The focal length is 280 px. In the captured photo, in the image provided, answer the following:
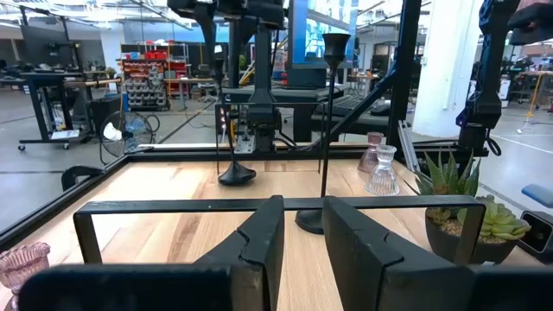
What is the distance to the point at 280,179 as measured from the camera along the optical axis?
1.865 ft

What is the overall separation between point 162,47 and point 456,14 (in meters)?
3.329

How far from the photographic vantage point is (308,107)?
90.1 cm

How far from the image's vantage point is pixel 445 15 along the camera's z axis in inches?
109.02

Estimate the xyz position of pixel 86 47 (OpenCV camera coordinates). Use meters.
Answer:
(-2.373, -1.365, 3.415)

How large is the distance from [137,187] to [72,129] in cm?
305.4

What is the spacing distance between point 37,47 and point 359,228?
3.674 meters

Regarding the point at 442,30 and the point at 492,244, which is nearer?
the point at 492,244

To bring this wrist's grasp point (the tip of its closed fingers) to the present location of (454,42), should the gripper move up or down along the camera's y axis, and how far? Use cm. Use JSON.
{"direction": "up", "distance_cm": 116.8}

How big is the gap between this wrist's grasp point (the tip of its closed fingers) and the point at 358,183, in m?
0.470

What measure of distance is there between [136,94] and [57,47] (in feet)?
2.731

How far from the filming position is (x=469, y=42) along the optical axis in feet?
8.990

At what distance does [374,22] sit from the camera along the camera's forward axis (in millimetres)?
3432

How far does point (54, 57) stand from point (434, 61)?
389.2cm

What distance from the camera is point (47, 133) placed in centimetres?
272.6

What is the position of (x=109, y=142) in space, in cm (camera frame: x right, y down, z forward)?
(-164.8, -14.9, 269.7)

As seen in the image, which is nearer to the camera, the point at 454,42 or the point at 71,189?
the point at 71,189

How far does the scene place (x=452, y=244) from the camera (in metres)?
0.347

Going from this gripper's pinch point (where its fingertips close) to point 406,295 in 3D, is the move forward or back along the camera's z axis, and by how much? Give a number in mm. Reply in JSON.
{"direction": "back", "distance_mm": 60}

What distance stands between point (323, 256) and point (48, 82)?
10.830 feet

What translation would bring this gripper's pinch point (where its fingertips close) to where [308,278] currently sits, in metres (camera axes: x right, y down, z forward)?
(0.024, 0.118, 0.205)

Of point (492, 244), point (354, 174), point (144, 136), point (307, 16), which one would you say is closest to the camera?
point (492, 244)

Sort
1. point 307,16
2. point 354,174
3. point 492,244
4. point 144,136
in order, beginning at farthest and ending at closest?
point 144,136 > point 307,16 > point 354,174 > point 492,244

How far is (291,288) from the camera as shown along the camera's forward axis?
0.301 m

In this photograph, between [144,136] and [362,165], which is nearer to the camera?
[362,165]

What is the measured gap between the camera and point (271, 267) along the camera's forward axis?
0.068 metres

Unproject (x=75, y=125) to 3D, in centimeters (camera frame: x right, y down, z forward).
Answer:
(-213.1, -33.3, 289.9)
